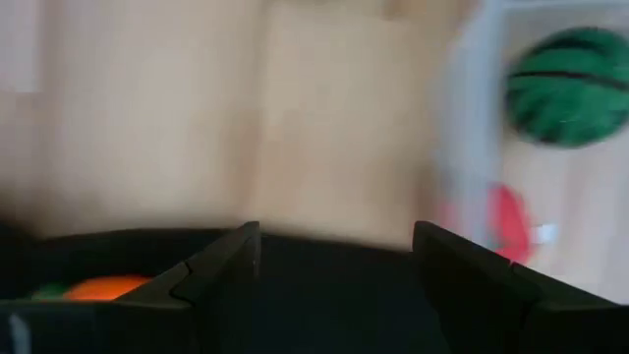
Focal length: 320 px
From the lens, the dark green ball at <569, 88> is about 153 millimeters away.
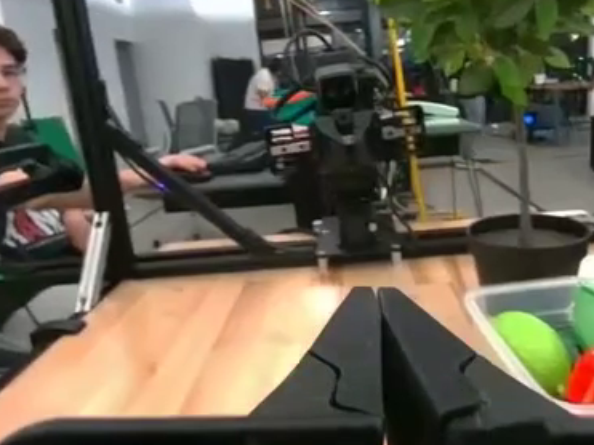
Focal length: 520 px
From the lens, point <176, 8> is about 4652 millimeters away.
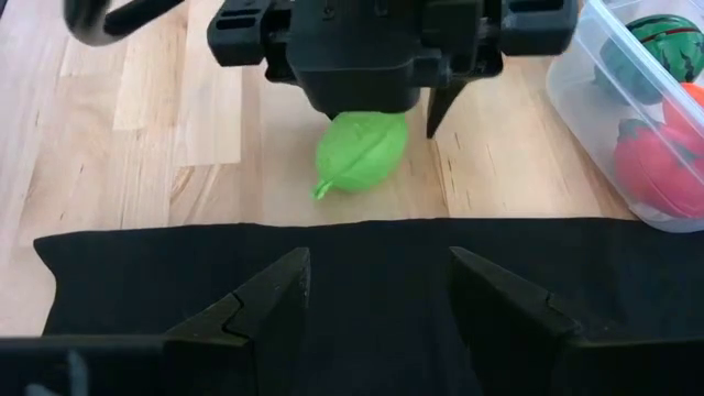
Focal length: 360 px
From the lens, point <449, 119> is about 276 millimeters away.
